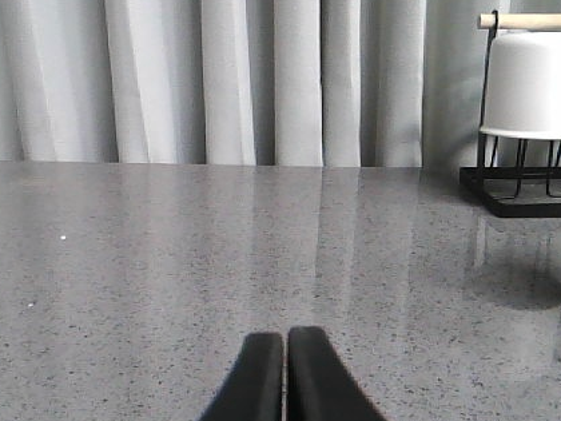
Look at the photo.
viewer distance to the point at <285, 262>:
50.2 centimetres.
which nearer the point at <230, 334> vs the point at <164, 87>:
The point at <230, 334>.
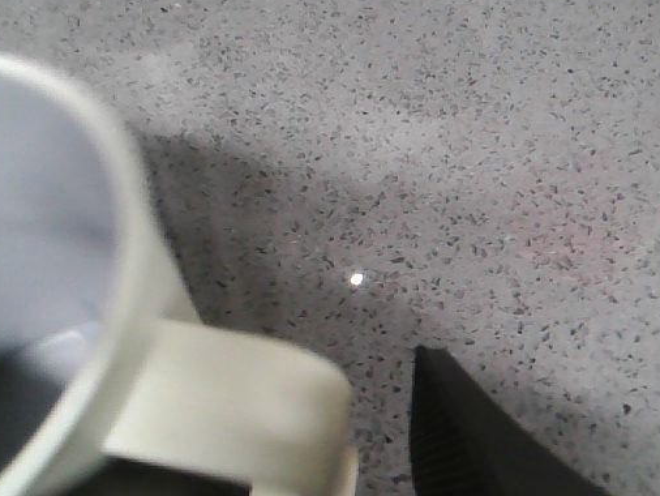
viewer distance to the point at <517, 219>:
20.2 centimetres.
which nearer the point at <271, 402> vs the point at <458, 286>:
The point at <271, 402>.
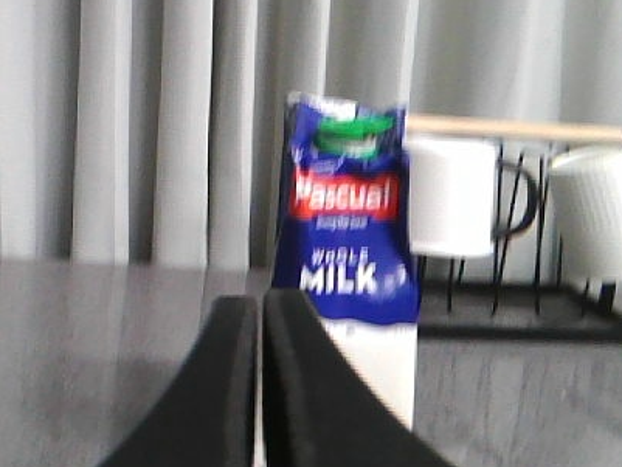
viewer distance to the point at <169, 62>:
74.5 centimetres.
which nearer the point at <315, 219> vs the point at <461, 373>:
The point at <315, 219>.
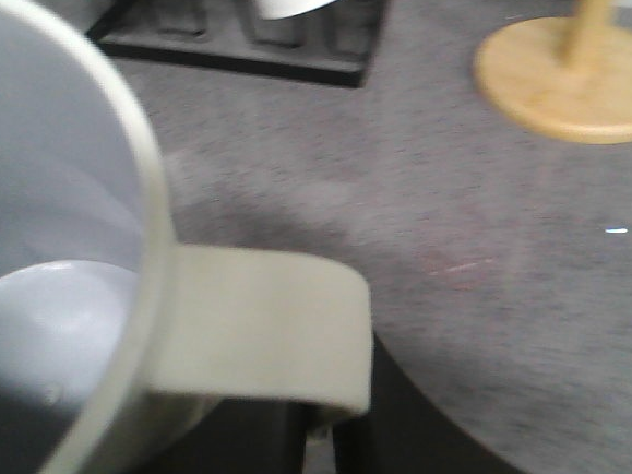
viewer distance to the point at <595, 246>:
28.9 centimetres.
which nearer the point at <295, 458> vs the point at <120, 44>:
The point at <295, 458>.
